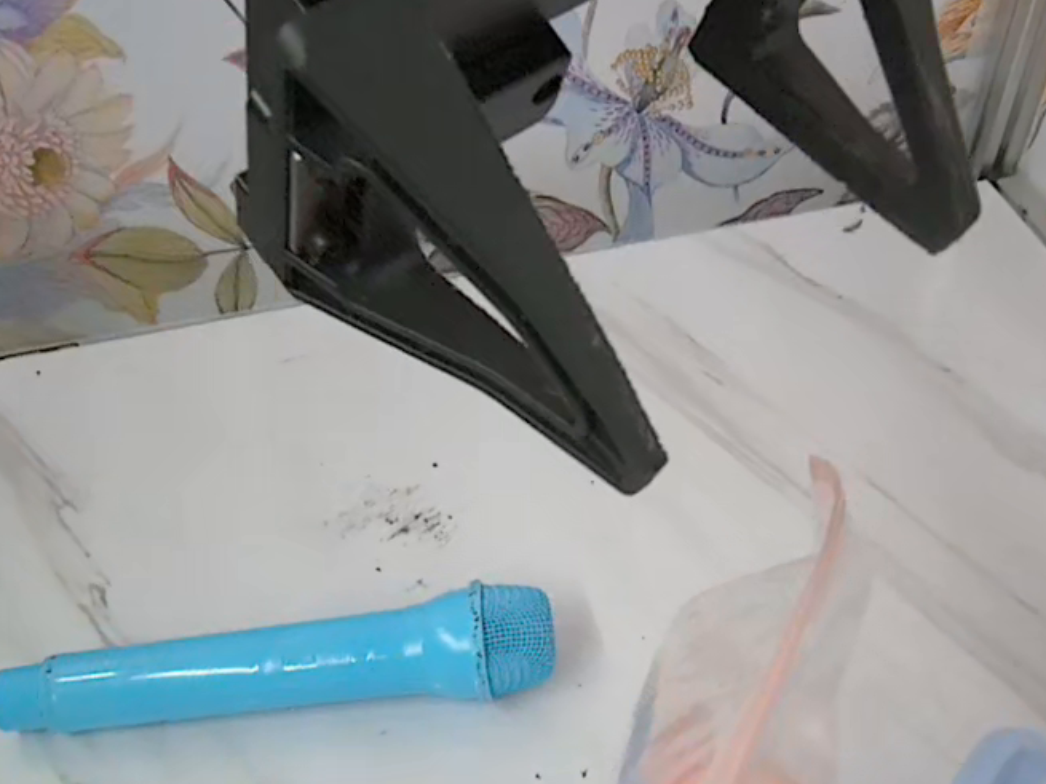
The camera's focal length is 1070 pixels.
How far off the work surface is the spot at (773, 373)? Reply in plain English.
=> Measured up from the work surface, the spot at (773, 373) is at 0.0 centimetres.
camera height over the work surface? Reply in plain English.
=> The camera is 41.9 centimetres above the work surface.
